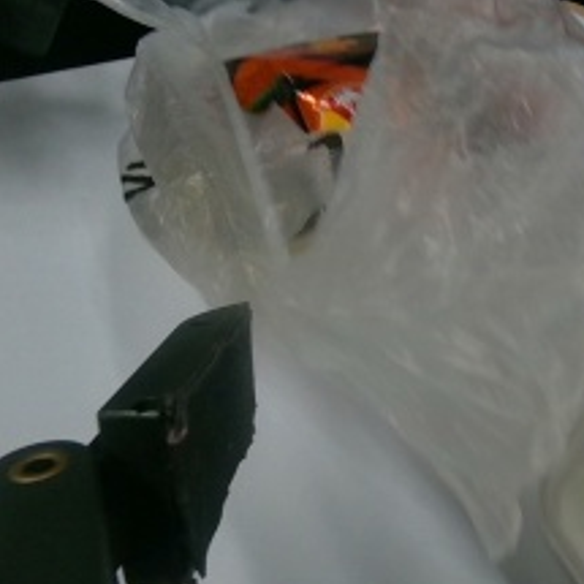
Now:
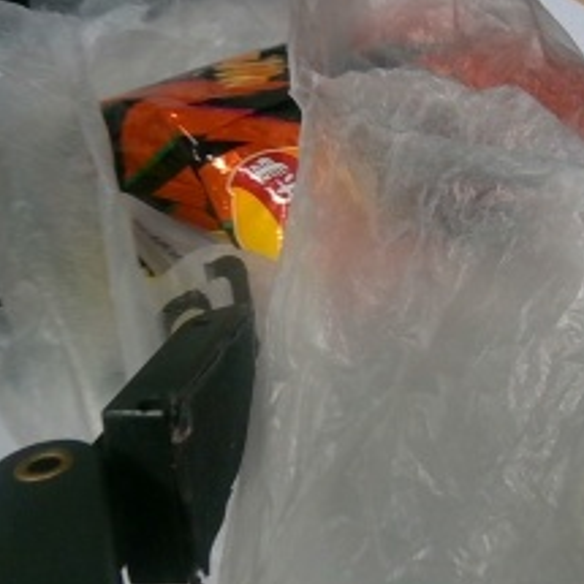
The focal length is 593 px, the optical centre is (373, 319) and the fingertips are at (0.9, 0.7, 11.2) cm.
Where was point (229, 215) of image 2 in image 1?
[318, 127]
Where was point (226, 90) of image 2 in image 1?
[317, 51]
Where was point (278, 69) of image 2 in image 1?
[355, 41]
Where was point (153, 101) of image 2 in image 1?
[262, 57]
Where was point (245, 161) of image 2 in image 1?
[332, 91]
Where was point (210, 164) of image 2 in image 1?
[303, 98]
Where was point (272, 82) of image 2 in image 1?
[351, 49]
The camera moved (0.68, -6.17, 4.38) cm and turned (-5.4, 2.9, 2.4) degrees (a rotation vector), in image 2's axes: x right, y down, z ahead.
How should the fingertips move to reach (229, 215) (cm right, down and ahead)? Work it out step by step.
In image 1: (318, 127)
Lens distortion: small
Corrected for the turn = (318, 127) rotated by (5.4, -2.9, -2.4) degrees = (275, 65)
Disparity in y = 65 - 215 = -150 px
Pixels from centre = 65 - 319 = -254 px
Depth = (focal length * move down - pixels from centre * move ahead) / disparity = (593 * (-6.17) - (-254) * 4.38) / (-150) = (-3658.81 - (-1112.52)) / (-150) = -2546.29 / (-150) = 17.0 cm
Right of the camera = (x - centre x) * depth / focal length = (229 - 373) * 17.0 / 593 = -4.1 cm
Down from the camera = (y - centre y) * depth / focal length = (215 - 319) * 17.0 / 593 = -3.0 cm
From the fingertips = (right, down, depth) - fingertips = (-4.1, -3.0, 17.0) - (0.9, 0.7, 11.2) = (-5.0, -3.7, 5.8) cm
Would closing now pinch that exact spot? no
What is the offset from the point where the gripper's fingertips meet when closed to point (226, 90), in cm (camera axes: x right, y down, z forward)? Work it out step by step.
In image 1: (317, 51)
Lens distortion: small
Corrected for the turn = (317, 51) rotated by (5.4, -2.9, -2.4) degrees = (270, -18)
Disparity in y = -18 - 90 = -108 px
Pixels from centre = -18 - 319 = -337 px
Depth = (focal length * move down - pixels from centre * move ahead) / disparity = (593 * (-6.17) - (-337) * 4.38) / (-108) = (-3658.81 - (-1476.06)) / (-108) = -2182.75 / (-108) = 20.2 cm
Right of the camera = (x - centre x) * depth / focal length = (226 - 373) * 20.2 / 593 = -5.0 cm
Down from the camera = (y - centre y) * depth / focal length = (90 - 319) * 20.2 / 593 = -7.8 cm
From the fingertips = (right, down, depth) - fingertips = (-5.0, -7.8, 20.2) - (0.9, 0.7, 11.2) = (-5.9, -8.5, 9.0) cm
Would closing now pinch that exact spot? no
